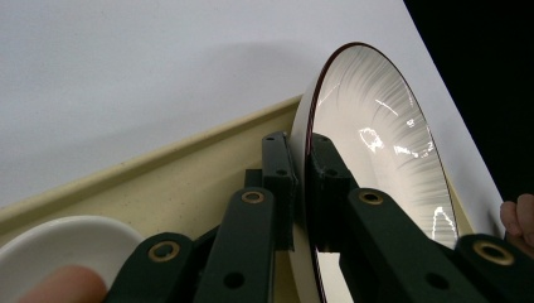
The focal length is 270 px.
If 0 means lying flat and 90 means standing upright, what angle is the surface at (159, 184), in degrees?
~6 degrees
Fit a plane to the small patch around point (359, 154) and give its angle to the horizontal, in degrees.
~9 degrees
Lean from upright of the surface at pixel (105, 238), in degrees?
~62 degrees
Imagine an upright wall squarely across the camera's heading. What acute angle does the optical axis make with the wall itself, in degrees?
~42 degrees
